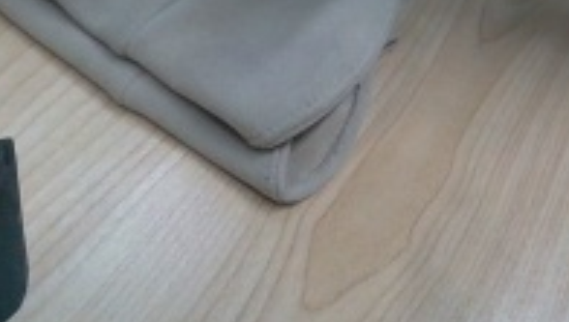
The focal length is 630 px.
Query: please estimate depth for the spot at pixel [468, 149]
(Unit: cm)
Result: approx. 19.2cm
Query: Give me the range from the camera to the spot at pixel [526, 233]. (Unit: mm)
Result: approx. 174mm
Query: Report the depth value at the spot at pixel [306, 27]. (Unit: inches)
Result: approx. 7.3in
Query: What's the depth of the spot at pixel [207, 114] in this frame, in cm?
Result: approx. 17.9cm
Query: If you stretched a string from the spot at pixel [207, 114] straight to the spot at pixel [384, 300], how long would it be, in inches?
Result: approx. 2.8in
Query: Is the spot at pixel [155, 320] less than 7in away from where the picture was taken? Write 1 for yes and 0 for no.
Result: 1
